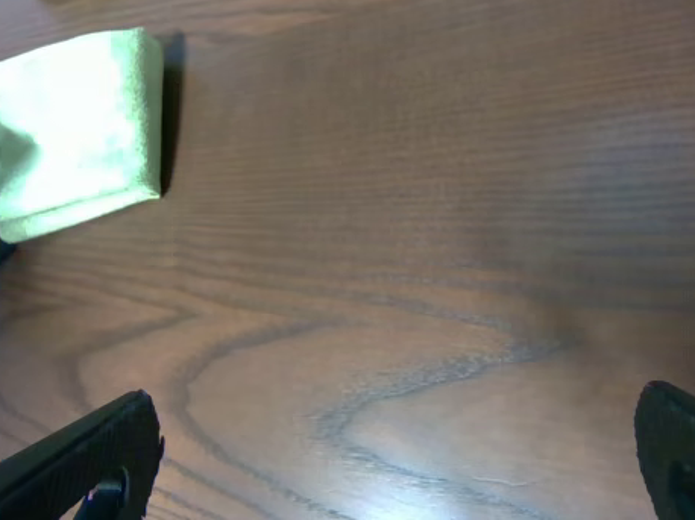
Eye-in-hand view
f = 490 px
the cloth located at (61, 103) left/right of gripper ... left
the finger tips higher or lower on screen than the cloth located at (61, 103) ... lower
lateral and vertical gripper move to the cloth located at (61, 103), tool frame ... 21.2 cm to the left, 2.3 cm up
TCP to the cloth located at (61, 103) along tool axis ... 25.2 cm
